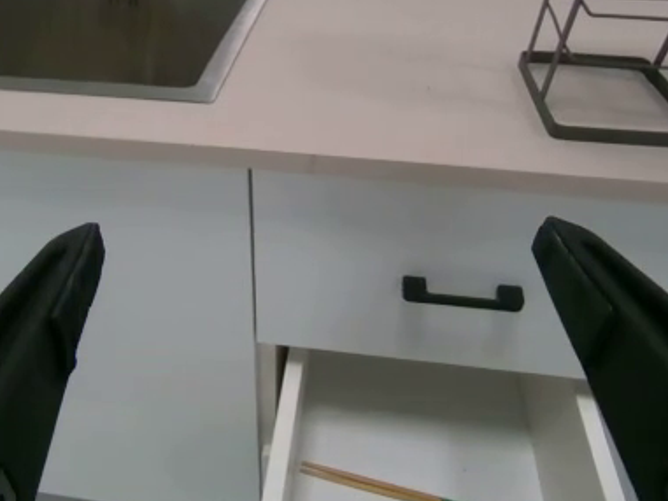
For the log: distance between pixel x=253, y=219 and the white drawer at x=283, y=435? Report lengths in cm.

About 21.6 cm apart.

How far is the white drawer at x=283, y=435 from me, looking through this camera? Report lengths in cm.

I'd say 54.7 cm.

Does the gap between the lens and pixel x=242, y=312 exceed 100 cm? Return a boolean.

False

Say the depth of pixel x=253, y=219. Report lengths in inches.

I'd estimate 18.9 in.

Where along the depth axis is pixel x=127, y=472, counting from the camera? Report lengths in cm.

Its depth is about 76.5 cm.

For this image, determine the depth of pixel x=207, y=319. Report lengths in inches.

22.0 in from the camera.

